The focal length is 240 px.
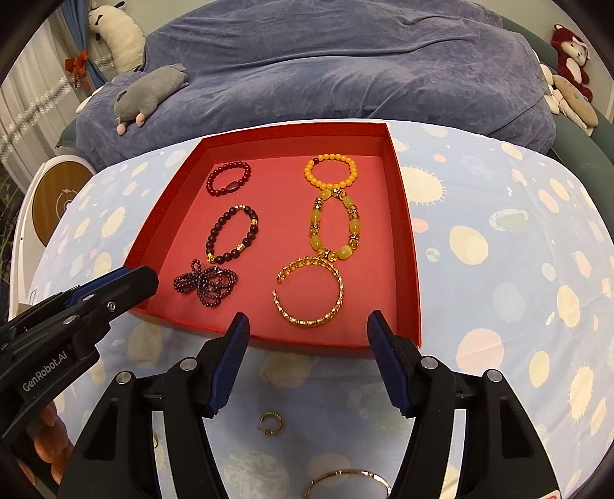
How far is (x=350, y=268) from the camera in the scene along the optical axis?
19.6 cm

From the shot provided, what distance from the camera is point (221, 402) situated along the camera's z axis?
67 mm

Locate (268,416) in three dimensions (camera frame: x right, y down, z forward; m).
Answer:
(-0.028, 0.114, 0.143)

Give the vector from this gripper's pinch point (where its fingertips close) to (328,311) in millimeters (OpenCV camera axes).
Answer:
(15, 4, 50)

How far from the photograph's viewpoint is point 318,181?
0.249 metres

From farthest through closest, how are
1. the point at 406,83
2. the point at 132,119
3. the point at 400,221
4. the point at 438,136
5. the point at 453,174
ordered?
the point at 132,119, the point at 406,83, the point at 438,136, the point at 453,174, the point at 400,221

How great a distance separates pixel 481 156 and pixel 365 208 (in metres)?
0.230

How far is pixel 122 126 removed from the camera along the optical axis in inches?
27.32

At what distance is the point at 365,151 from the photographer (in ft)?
0.875

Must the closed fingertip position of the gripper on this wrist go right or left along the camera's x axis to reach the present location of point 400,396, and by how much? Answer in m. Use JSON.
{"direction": "right", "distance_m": 0.030}

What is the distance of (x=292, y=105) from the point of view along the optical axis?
64.6cm

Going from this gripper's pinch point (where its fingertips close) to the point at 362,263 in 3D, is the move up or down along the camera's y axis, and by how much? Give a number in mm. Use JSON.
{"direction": "up", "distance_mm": 32}

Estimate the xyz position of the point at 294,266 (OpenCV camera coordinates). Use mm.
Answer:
(-12, 7, 202)

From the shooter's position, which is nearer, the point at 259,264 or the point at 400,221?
the point at 400,221

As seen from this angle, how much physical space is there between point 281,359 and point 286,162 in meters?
0.228

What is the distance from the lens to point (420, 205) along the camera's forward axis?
0.737 ft

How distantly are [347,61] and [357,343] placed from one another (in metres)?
0.971

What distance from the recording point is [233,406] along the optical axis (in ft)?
0.486

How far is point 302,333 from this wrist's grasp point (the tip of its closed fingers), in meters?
0.048

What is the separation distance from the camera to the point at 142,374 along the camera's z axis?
16.4 centimetres

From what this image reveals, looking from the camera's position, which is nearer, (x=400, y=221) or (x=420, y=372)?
(x=420, y=372)

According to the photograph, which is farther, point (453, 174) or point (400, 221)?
point (453, 174)

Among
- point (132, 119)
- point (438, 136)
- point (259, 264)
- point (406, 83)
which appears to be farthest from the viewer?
point (132, 119)

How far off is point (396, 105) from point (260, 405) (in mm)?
814

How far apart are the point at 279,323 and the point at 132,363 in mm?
160

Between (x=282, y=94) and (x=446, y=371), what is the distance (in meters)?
0.807

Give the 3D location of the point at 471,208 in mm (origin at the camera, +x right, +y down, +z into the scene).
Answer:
(181, -55, 215)
